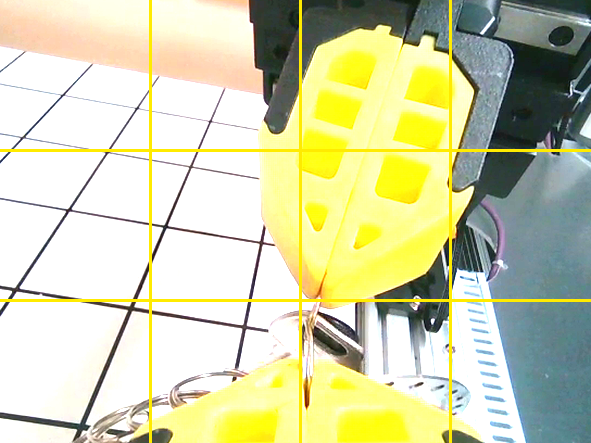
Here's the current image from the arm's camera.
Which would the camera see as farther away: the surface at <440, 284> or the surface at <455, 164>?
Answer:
The surface at <440, 284> is deeper.
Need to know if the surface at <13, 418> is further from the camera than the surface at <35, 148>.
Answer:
No.
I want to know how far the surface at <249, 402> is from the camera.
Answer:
Roughly 72 mm.
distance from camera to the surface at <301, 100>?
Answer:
101 mm or so.
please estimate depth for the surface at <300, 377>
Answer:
It's roughly 81 mm from the lens.
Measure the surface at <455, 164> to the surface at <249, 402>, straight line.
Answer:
About 65 mm, straight-line.
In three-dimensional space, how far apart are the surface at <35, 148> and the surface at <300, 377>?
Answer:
Around 525 mm.
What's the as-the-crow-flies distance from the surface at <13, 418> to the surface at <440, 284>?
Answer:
Around 373 mm.
